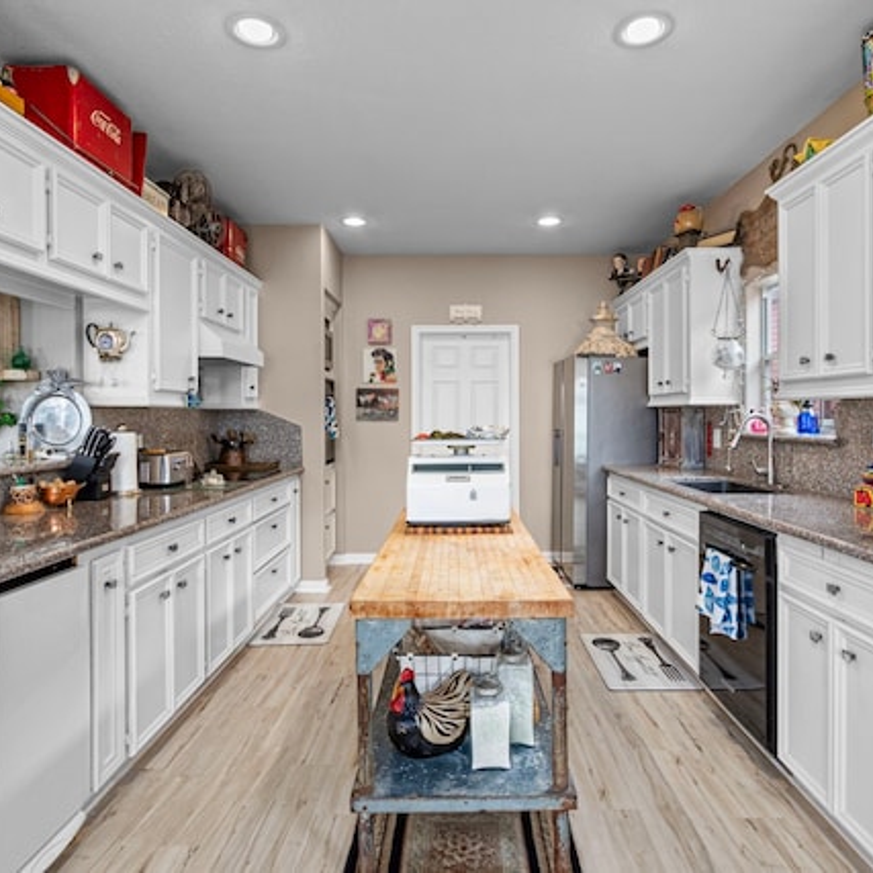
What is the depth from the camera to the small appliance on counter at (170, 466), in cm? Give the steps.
Edges: (138, 468), (195, 468)
Physical size across the view ~ 30.3 cm
Apparent size = 195 - 138 = 57 px
Focal length ~ 640 px
Depth = focal length * physical size / apparent size = 640 * 30.3 / 57 = 340.2 cm
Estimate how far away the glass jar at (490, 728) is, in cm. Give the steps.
Edges: (490, 674), (490, 769)
Physical size across the view ~ 26.2 cm
Apparent size = 769 - 674 = 95 px
Depth = focal length * physical size / apparent size = 640 * 26.2 / 95 = 176.5 cm
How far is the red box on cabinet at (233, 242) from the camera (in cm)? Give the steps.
Edges: (223, 217), (245, 267)
Physical size across the view ~ 36.1 cm
Apparent size = sqrt((245 - 223)**2 + (267 - 217)**2) = 55 px
Depth = focal length * physical size / apparent size = 640 * 36.1 / 55 = 420.1 cm
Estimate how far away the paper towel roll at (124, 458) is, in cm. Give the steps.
Edges: (124, 427), (126, 496)
Physical size across the view ~ 32.8 cm
Apparent size = sqrt((126 - 124)**2 + (496 - 427)**2) = 69 px
Depth = focal length * physical size / apparent size = 640 * 32.8 / 69 = 304.2 cm
